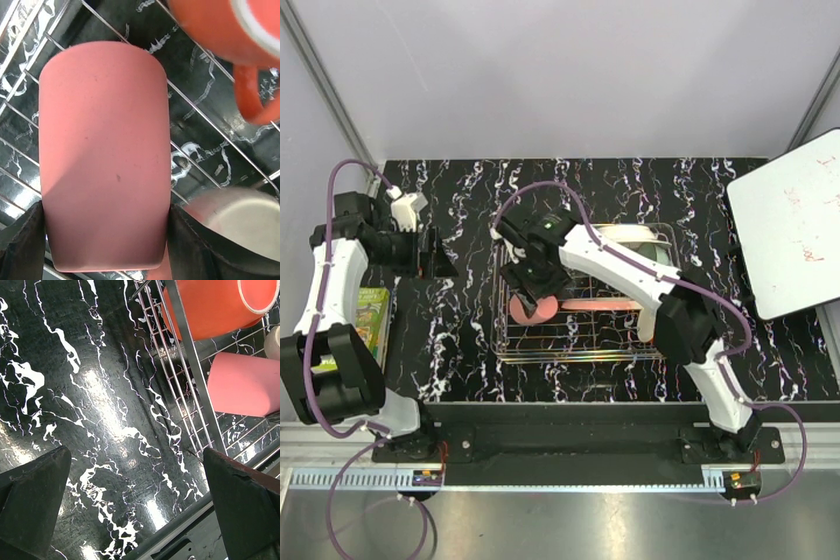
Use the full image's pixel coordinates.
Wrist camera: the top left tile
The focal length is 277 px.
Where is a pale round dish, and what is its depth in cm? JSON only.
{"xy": [251, 218], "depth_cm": 19.1}
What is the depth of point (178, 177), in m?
0.259
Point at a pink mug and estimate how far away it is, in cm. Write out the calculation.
Position in the image: (104, 156)
Edges: (104, 41), (104, 271)
Apparent size = 271 - 41 = 230 px
Physical size ≈ 10.3 cm
Depth = focal length × physical size / apparent size = 277 × 10.3 / 230 = 12.4 cm
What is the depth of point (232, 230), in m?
0.178
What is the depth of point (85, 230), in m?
0.116
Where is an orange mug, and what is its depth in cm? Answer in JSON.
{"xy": [265, 29], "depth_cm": 7.3}
